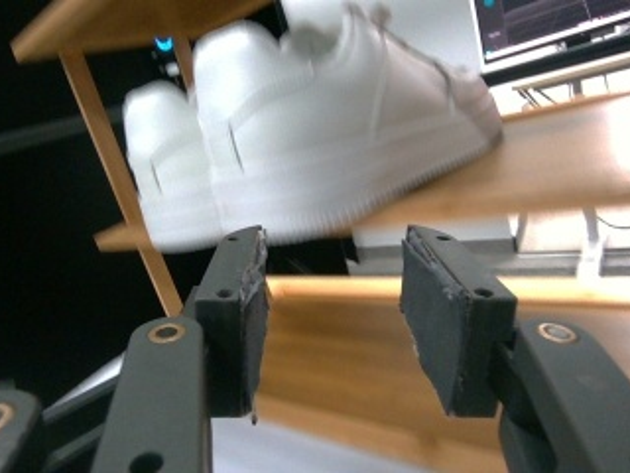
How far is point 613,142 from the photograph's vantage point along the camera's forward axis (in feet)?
0.75

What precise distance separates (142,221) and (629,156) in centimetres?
40.4

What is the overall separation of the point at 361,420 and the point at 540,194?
23.7 centimetres

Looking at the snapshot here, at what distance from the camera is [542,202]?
0.618 ft

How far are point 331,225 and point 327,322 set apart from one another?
28.5 cm

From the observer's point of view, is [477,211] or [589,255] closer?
[477,211]

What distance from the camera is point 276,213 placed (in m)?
0.25

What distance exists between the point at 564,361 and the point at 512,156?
22.7 centimetres

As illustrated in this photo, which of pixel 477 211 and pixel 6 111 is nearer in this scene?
pixel 477 211

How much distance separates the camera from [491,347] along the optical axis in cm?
7.4

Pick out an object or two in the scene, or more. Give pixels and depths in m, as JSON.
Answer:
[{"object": "monitor", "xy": [571, 24], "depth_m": 1.456}, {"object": "white shoes", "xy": [296, 127], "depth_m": 0.236}]

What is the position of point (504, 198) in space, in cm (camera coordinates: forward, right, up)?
(20.1, 8.8, 1.8)

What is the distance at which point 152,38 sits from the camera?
460mm

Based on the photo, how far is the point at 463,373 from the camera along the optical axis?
76 millimetres

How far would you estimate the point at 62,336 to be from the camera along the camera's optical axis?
1197 millimetres

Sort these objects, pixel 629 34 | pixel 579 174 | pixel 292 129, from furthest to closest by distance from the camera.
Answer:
pixel 629 34 → pixel 292 129 → pixel 579 174

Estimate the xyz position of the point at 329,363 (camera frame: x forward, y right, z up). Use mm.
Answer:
(434, 14, -128)

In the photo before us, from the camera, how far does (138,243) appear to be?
0.37 metres
